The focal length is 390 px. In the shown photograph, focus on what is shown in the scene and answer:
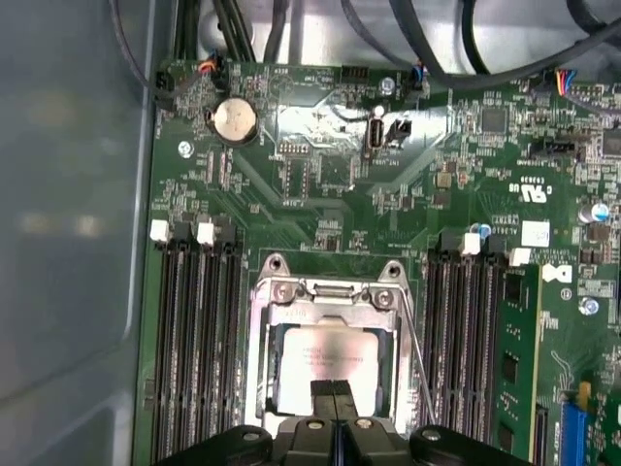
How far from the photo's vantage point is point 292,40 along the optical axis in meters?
0.20

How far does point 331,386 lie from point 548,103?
16.5 centimetres

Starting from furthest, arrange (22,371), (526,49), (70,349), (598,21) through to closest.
(526,49), (598,21), (70,349), (22,371)

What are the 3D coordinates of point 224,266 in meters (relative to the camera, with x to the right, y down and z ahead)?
(-0.039, 0.014, 0.180)

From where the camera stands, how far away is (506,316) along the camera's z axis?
0.17m

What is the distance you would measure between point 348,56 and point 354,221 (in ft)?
0.28

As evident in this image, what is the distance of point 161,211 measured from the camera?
0.601 feet

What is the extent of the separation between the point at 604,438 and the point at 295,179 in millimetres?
172

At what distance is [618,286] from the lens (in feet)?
0.59

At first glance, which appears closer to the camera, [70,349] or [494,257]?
[70,349]

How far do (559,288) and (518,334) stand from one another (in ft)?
0.14

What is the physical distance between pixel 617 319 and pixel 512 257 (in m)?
0.07

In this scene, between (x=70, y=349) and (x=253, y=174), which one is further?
(x=253, y=174)

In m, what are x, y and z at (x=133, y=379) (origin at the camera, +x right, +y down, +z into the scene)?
(-0.083, 0.067, 0.181)

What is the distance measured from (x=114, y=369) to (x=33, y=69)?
120 mm

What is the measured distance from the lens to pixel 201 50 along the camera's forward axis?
202 millimetres

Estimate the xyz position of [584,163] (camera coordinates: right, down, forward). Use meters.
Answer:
(0.131, -0.035, 0.181)

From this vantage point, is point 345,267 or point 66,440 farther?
point 345,267

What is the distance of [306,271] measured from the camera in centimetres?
18.2

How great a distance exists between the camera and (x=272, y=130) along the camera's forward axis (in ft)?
0.60

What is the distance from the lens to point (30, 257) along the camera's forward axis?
0.11 metres

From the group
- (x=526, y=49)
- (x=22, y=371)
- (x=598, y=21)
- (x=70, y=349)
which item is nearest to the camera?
(x=22, y=371)

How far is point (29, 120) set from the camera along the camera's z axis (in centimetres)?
10.8
